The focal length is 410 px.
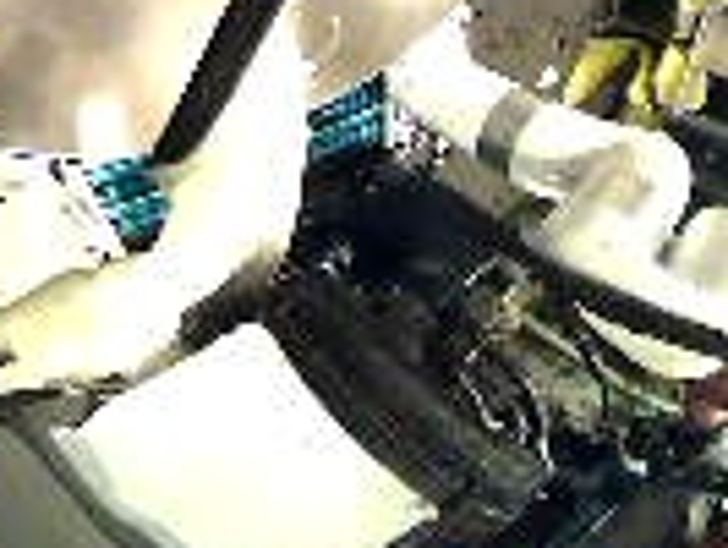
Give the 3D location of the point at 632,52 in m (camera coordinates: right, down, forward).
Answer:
(1.778, -1.137, 2.241)

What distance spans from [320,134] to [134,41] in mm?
261

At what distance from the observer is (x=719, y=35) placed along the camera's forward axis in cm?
258.4

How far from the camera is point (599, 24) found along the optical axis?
229.8cm

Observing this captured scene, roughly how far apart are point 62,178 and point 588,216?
16.36 inches

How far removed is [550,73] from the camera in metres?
2.19

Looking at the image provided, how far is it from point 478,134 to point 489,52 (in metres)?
1.56

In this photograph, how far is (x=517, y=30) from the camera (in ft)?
5.63

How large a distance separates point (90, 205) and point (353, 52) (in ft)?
0.89

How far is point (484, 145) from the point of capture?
0.42 meters

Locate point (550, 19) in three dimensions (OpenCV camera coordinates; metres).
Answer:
(1.024, -1.182, 1.842)

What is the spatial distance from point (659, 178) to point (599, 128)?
0.265 feet

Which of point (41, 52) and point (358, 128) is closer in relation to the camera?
point (41, 52)

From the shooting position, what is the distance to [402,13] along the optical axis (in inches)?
12.49

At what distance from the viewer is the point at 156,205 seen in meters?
0.42

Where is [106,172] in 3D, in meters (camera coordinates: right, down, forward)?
(-0.226, -0.060, 0.356)

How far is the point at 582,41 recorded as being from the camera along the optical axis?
2272 millimetres

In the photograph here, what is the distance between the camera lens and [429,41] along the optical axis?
1.405 feet

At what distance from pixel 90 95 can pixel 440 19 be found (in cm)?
31.4
